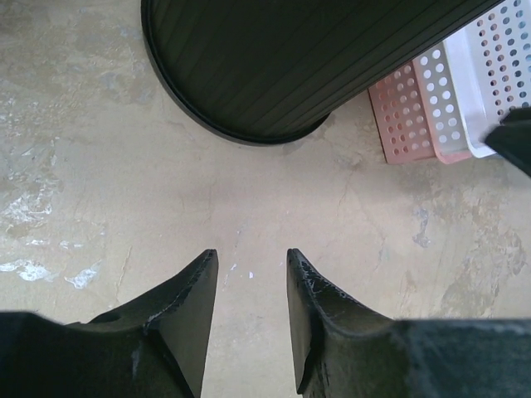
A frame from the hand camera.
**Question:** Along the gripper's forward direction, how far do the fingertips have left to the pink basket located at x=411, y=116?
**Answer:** Looks like 9.8 in.

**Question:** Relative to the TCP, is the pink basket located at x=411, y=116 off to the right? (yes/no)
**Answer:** yes

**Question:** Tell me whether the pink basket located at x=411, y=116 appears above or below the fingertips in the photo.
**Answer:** In the photo, the pink basket located at x=411, y=116 is above the fingertips.

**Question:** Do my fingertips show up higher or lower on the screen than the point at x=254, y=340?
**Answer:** In the photo, the fingertips appear higher than the point at x=254, y=340.

